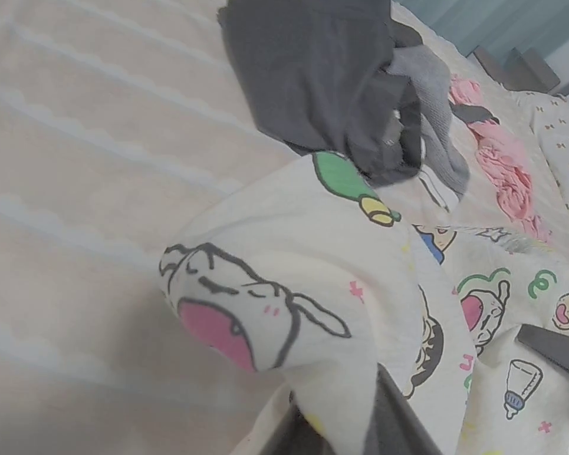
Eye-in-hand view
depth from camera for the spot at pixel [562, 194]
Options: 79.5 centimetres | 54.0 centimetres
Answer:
79.5 centimetres
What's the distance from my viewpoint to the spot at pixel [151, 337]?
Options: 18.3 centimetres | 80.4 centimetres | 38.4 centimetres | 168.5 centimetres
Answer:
18.3 centimetres
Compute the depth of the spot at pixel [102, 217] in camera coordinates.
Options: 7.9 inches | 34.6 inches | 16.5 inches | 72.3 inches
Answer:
7.9 inches
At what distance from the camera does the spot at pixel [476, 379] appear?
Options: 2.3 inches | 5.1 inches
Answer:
5.1 inches
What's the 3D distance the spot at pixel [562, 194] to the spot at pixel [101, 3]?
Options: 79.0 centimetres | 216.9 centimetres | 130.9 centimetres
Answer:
130.9 centimetres
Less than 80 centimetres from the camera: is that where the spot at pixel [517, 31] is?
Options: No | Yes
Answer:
No
